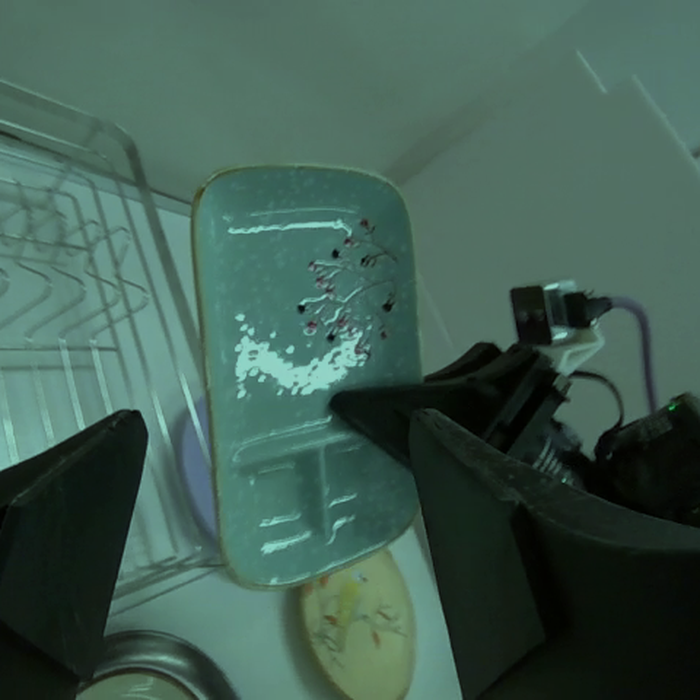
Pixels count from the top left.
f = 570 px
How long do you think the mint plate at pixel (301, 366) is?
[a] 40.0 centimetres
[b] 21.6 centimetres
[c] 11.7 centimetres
b
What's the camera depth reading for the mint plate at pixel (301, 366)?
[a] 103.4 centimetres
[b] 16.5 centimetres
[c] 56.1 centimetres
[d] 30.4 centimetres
d
